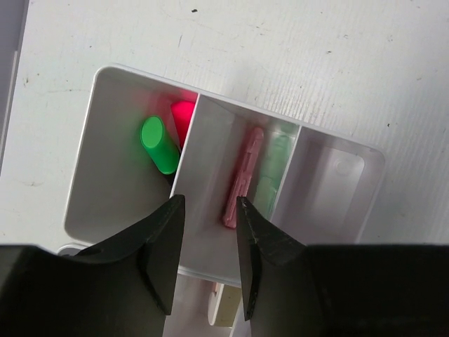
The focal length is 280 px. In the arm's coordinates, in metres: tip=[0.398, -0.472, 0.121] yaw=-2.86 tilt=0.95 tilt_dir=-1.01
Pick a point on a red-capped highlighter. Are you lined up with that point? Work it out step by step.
Red-capped highlighter: pixel (243, 175)
Spot straight below the gripper: (250, 192)
Gap right in the picture ≈ -0.004 m
Gap up in the picture ≈ 0.015 m
Picture right, in the arm's axes = (cos(yaw), sin(yaw)) = (cos(-2.86), sin(-2.86)) = (-0.961, -0.278)
Picture up, in the arm's axes = (-sin(yaw), cos(yaw)) = (0.278, -0.961)
Move = gap right × picture right + gap up × picture up = -0.004 × (-0.961, -0.278) + 0.015 × (0.278, -0.961) = (0.008, -0.013) m
New position = tip + move = (0.398, -0.472) + (0.008, -0.013) = (0.406, -0.485) m
Distance to move = √(0.008² + (-0.013)²) = 0.015 m
Lined up (within 0.02 m)? 0.015 < 0.02, so yes
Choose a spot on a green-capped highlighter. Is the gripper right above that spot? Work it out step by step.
Green-capped highlighter: pixel (158, 143)
Spot straight below the gripper: (250, 192)
Gap right in the picture ≈ -0.034 m
Gap up in the picture ≈ 0.034 m
Picture right, in the arm's axes = (cos(yaw), sin(yaw)) = (cos(-2.86), sin(-2.86)) = (-0.961, -0.278)
Picture up, in the arm's axes = (-sin(yaw), cos(yaw)) = (0.278, -0.961)
Move = gap right × picture right + gap up × picture up = -0.034 × (-0.961, -0.278) + 0.034 × (0.278, -0.961) = (0.042, -0.023) m
New position = tip + move = (0.398, -0.472) + (0.042, -0.023) = (0.440, -0.495) m
Distance to move = √(0.042² + (-0.023)²) = 0.048 m
Lined up (within 0.02 m)? 0.048 ≥ 0.02, so no
